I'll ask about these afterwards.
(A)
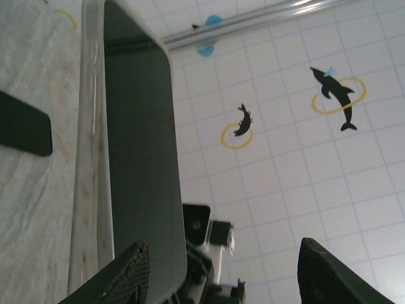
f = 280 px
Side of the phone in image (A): left.
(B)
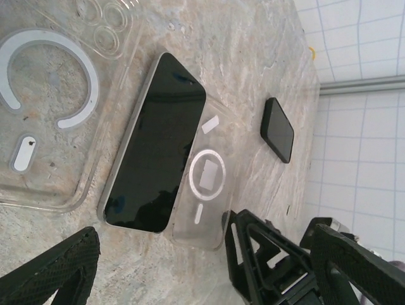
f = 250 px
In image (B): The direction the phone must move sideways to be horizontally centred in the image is right.
